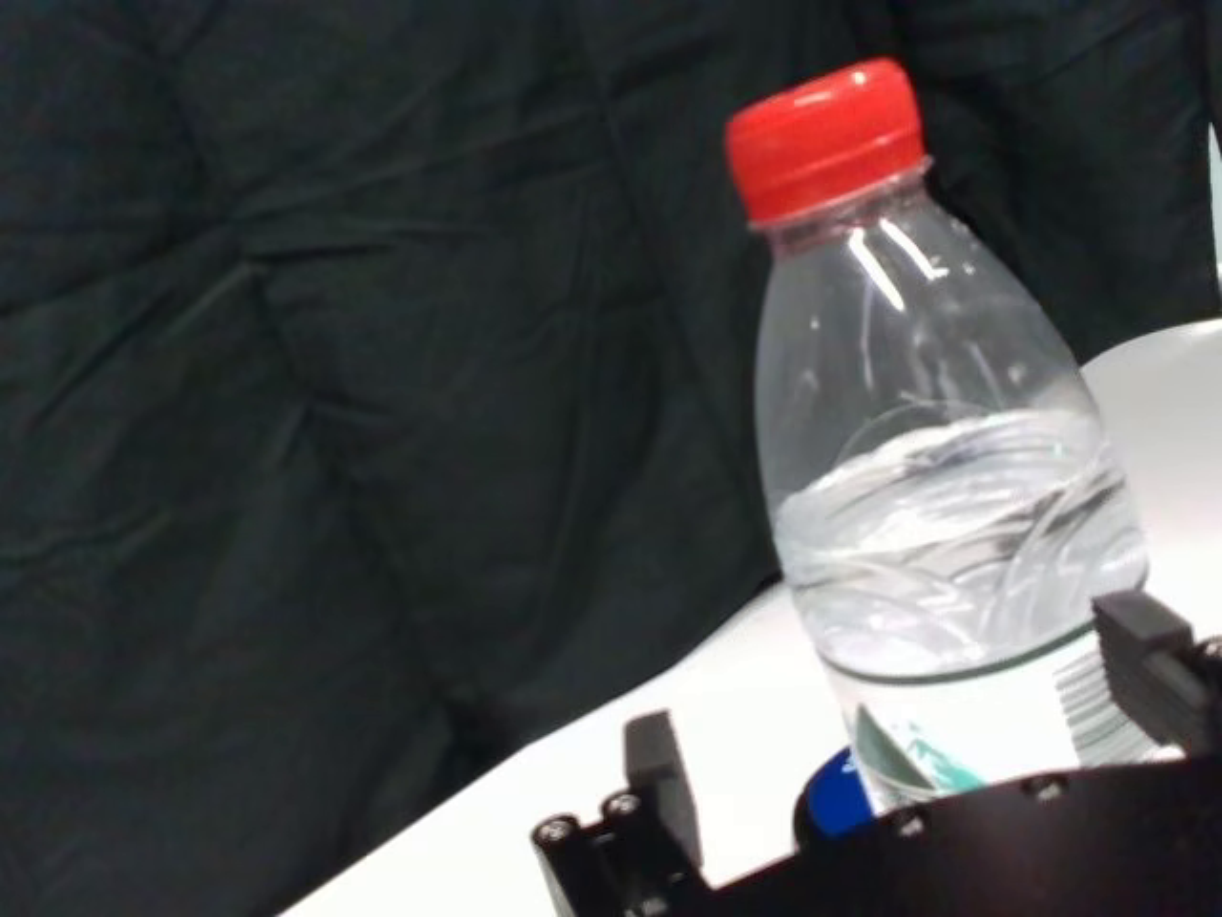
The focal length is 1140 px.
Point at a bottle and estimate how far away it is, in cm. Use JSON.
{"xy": [951, 511], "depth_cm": 19.1}
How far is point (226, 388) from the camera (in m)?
0.463
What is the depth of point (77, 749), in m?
0.432
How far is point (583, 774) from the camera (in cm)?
50.2
